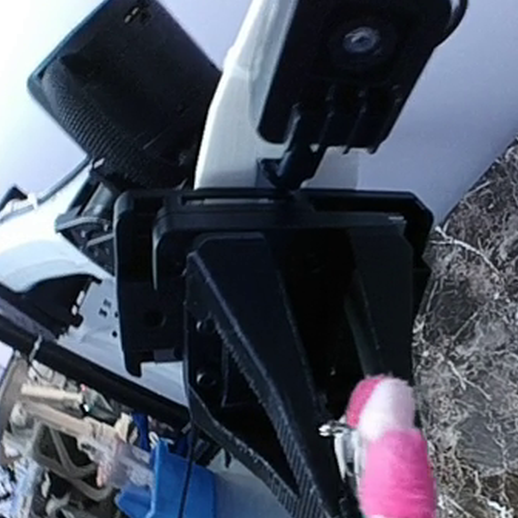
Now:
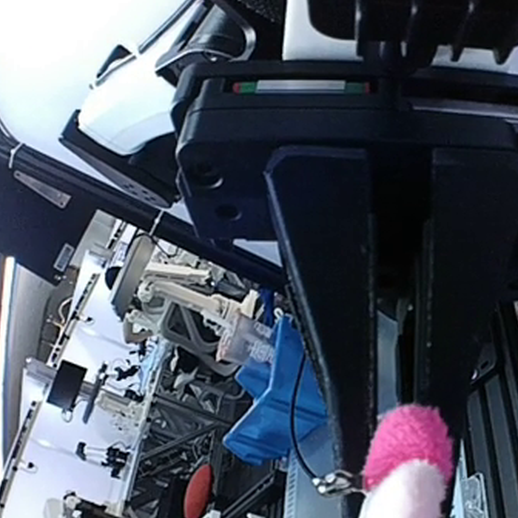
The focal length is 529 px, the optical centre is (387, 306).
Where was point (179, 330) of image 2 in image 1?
[50, 454]
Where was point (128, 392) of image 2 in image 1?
[0, 517]
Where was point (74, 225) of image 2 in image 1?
out of view
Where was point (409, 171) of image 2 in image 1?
moved
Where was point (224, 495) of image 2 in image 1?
out of view
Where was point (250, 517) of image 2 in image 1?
out of view
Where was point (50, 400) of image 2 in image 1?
out of view
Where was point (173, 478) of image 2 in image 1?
out of view
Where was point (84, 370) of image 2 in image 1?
out of view
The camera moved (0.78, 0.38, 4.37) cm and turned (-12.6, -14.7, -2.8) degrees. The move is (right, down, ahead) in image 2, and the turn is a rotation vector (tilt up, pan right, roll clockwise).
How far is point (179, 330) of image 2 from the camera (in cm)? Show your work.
Same point in image 1: (50, 454)
Lens distortion: too large to triangulate
Depth by eye ≈ 280.8 cm
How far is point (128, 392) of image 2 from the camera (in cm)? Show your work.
Same point in image 1: (0, 517)
Lens distortion: too large to triangulate
Depth by eye ≈ 334.1 cm
